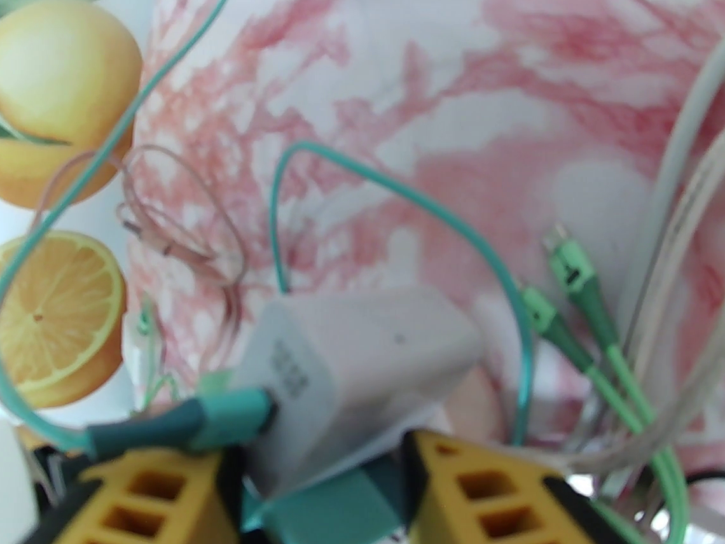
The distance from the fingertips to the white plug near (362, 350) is 2.9 centimetres.
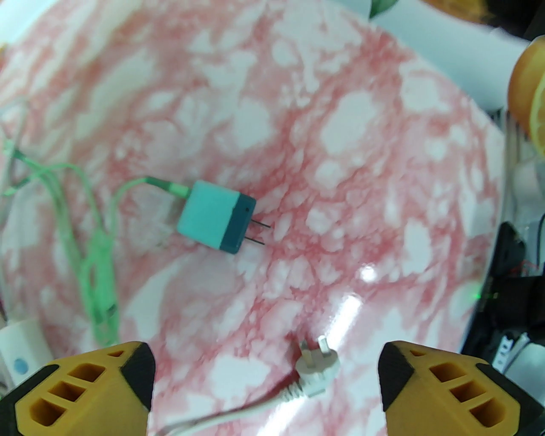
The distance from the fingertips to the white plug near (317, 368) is 11.4 centimetres.
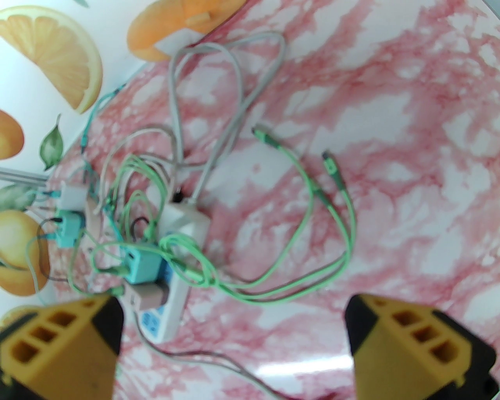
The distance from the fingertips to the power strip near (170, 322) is 23.5 centimetres.
